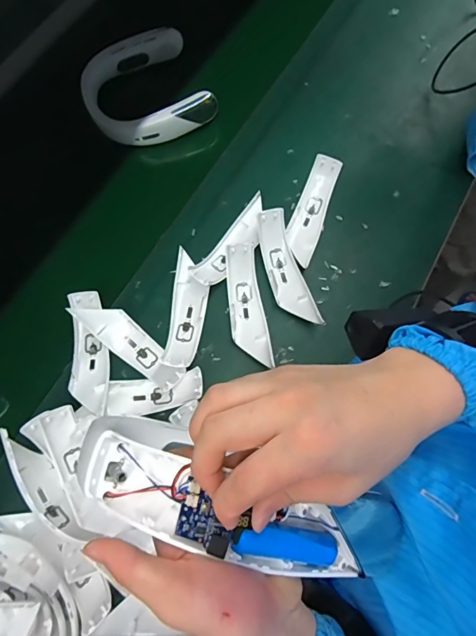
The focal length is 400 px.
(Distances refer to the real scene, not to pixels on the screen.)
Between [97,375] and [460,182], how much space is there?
0.671 m

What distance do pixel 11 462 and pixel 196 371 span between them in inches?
9.76

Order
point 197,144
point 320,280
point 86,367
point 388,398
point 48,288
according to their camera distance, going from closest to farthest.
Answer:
point 388,398, point 86,367, point 320,280, point 197,144, point 48,288

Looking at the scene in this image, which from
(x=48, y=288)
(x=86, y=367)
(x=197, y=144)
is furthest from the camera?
(x=48, y=288)

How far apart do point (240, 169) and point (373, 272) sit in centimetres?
27.8

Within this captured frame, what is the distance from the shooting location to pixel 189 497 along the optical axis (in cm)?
22.3

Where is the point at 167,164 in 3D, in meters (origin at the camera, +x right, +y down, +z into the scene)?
(-0.139, -0.301, 0.790)

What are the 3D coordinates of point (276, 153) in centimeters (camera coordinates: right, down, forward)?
(6.6, -28.3, 69.0)

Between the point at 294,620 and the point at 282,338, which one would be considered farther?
the point at 282,338

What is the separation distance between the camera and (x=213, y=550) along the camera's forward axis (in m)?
0.223

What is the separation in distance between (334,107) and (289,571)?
0.748 m

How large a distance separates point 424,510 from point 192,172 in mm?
715

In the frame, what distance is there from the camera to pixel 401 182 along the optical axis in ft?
2.271

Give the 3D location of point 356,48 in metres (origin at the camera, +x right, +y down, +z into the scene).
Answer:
(0.233, -0.529, 0.788)

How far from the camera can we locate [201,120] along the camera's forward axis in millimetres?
697

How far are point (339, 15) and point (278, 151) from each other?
1.199 ft

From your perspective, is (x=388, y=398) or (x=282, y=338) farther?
(x=282, y=338)

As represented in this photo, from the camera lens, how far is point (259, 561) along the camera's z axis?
0.230 m

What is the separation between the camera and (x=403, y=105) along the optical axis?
29.72 inches

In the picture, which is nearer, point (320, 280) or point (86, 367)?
point (86, 367)

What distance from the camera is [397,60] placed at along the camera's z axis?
78.2cm

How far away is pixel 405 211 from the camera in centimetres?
67.1

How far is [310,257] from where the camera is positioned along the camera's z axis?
614mm
